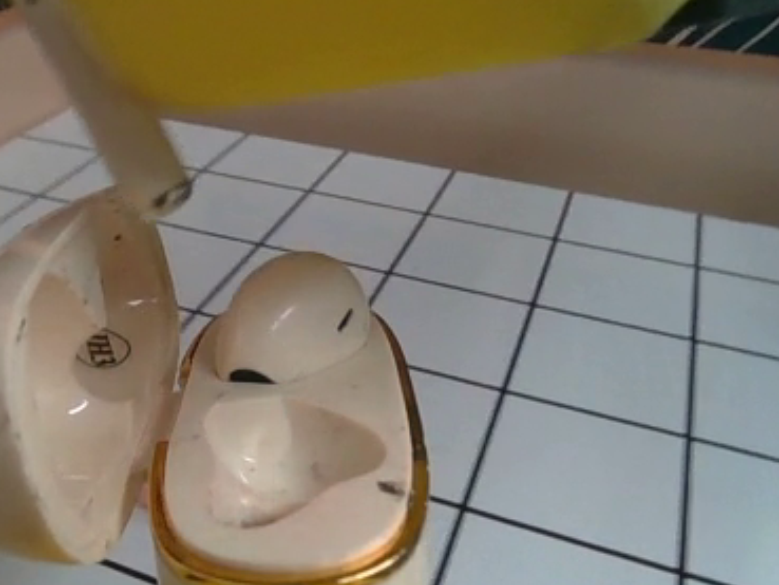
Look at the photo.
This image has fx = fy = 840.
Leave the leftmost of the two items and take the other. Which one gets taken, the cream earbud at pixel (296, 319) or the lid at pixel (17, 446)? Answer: The cream earbud
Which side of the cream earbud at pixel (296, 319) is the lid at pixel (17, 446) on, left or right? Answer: Left
